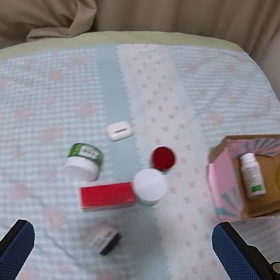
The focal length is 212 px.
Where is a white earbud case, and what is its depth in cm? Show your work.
Location: (119, 131)
Edges: (108, 134), (131, 126)
Span in pixels = √((131 − 108)² + (134 − 126)²) = 24 px
True span ≈ 5.7 cm
Depth = focal length × true span / span in pixels = 212 × 5.7 / 24 = 50.4 cm
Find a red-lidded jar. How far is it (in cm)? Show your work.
Location: (162, 158)
Edges: (151, 154), (174, 163)
Span in pixels = √((174 − 151)² + (163 − 154)²) = 25 px
True span ≈ 5.4 cm
Depth = focal length × true span / span in pixels = 212 × 5.4 / 25 = 45.8 cm
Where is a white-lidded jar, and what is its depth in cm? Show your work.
Location: (151, 186)
Edges: (132, 189), (167, 183)
Span in pixels = √((167 − 132)² + (189 − 183)²) = 36 px
True span ≈ 7.1 cm
Depth = focal length × true span / span in pixels = 212 × 7.1 / 36 = 41.8 cm
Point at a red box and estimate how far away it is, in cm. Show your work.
Location: (107, 195)
Edges: (80, 199), (134, 193)
Span in pixels = √((134 − 80)² + (199 − 193)²) = 54 px
True span ≈ 10.2 cm
Depth = focal length × true span / span in pixels = 212 × 10.2 / 54 = 40.0 cm
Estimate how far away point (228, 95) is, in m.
0.569
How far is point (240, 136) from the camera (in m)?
0.400
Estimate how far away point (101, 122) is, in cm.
48.9
